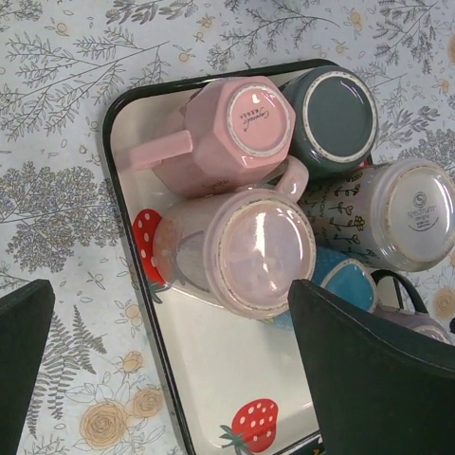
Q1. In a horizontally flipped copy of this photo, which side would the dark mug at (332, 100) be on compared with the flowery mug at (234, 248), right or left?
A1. Left.

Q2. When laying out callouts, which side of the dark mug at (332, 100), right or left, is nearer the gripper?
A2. Left.

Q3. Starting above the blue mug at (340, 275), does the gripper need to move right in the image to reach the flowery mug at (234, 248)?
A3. No.

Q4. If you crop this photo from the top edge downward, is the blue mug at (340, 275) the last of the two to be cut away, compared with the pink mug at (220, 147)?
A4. Yes.

